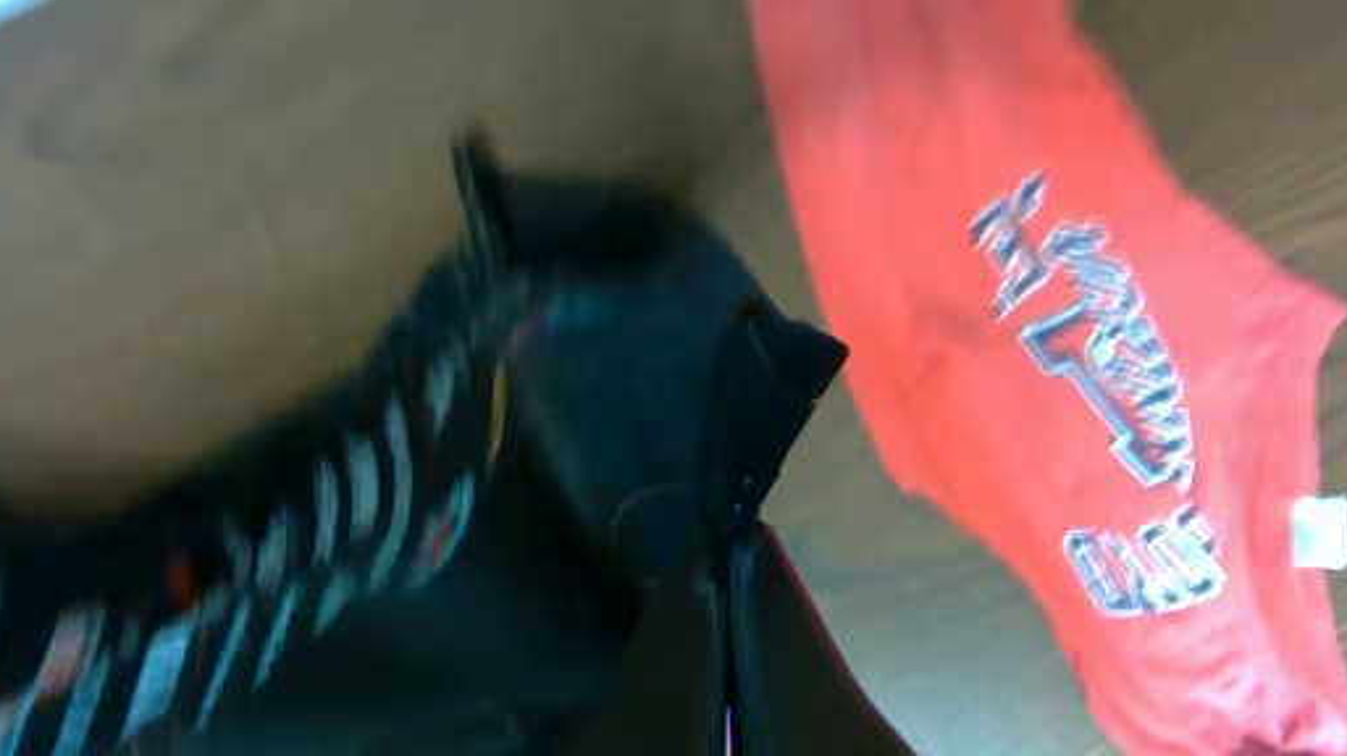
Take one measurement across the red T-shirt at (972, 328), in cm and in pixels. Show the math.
Physical size ≈ 21.3 cm
Edge pixels: (858, 407), (1178, 186)
Size in pixels = √((1178 - 858)² + (407 - 186)²) = 389 px
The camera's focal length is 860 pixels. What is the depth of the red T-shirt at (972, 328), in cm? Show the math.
Depth = focal length × physical size / size in pixels = 860 × 21.3 / 389 = 47.1 cm
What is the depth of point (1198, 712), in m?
0.417
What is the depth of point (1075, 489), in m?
0.437
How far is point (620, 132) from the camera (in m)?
0.509
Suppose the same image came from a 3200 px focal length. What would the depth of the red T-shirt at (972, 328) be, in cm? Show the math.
Depth = focal length × physical size / size in pixels = 3200 × 21.3 / 389 = 175.2 cm
